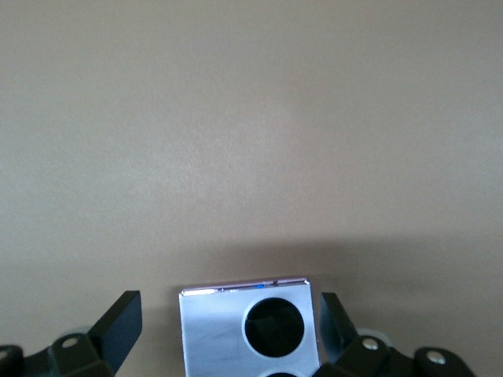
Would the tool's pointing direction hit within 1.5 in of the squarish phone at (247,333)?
Yes

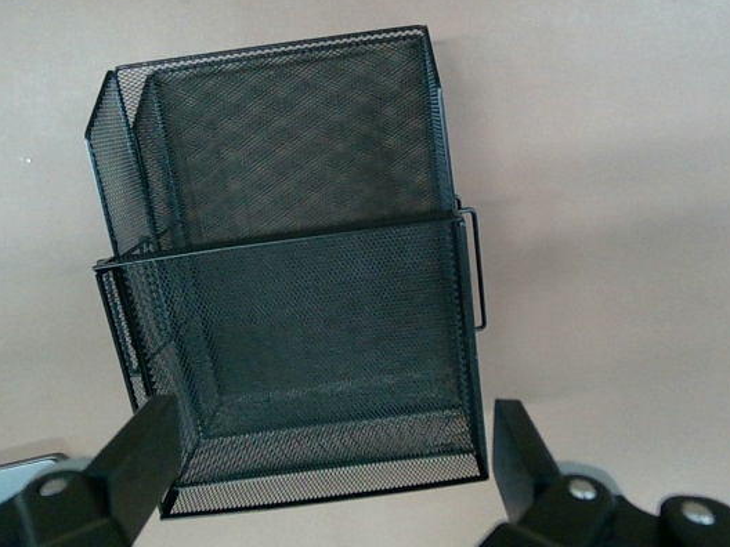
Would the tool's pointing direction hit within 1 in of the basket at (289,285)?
No

